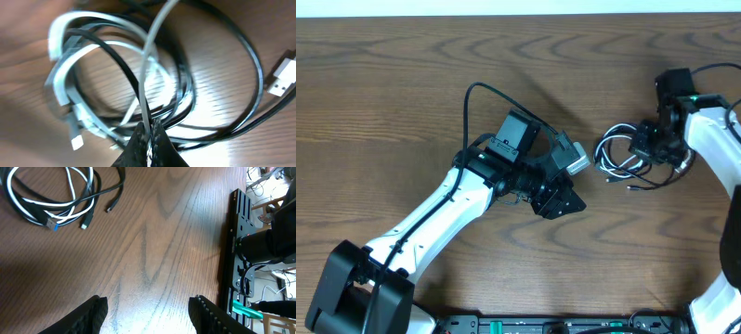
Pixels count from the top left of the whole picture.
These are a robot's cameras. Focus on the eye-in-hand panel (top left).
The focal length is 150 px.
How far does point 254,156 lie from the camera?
0.14 metres

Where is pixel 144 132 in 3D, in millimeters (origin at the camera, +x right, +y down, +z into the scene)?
(-1, 26, 78)

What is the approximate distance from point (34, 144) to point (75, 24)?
18.3cm

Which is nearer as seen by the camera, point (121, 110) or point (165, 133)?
point (165, 133)

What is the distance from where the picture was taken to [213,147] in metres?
0.15

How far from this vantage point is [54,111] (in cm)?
17.1

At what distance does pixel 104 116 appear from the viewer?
159mm

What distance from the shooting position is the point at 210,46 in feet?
0.36

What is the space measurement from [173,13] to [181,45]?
0.02 metres

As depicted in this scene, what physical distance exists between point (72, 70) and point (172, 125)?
10.8 centimetres

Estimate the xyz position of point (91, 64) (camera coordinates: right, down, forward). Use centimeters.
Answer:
(-5.0, -1.7, 13.7)

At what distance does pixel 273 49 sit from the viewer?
104mm

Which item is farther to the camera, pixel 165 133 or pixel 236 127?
pixel 236 127

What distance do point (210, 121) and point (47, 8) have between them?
172 mm

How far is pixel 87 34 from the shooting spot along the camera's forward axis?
0.384 ft

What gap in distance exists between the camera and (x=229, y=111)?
13.0 centimetres

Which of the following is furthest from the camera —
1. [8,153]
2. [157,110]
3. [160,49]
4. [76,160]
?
[8,153]
